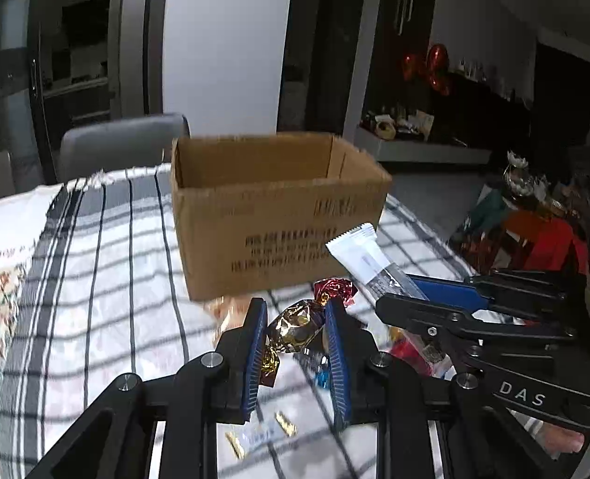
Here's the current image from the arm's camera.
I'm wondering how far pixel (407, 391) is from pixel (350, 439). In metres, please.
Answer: Somewhere around 0.209 metres.
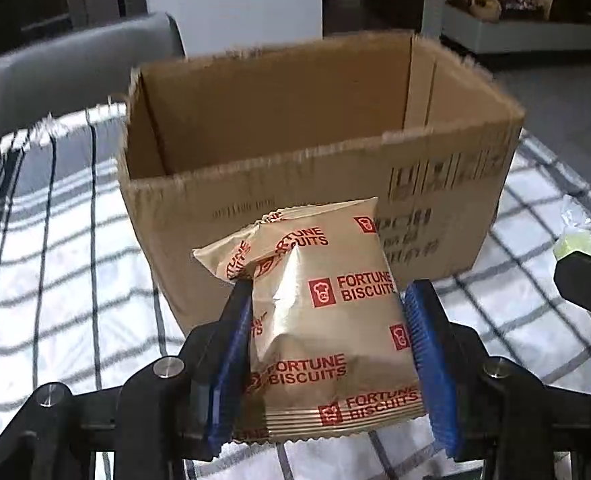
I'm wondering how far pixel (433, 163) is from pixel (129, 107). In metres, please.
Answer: Somewhere around 0.184 metres.
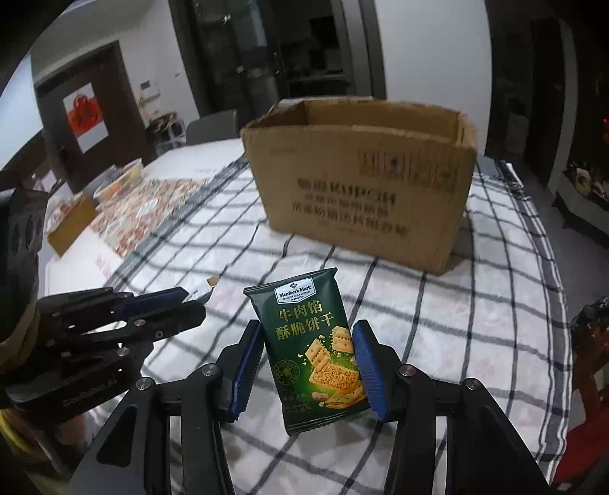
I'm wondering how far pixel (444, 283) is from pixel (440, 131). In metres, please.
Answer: Somewhere around 0.191 metres.
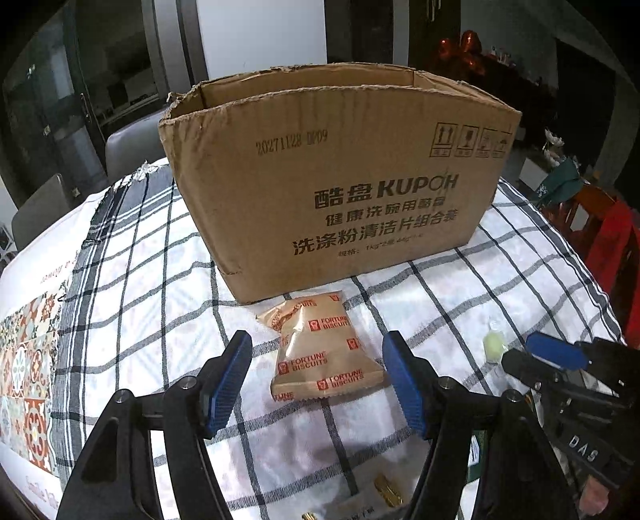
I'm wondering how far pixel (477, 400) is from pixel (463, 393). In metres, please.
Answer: Somewhere around 0.007 metres.
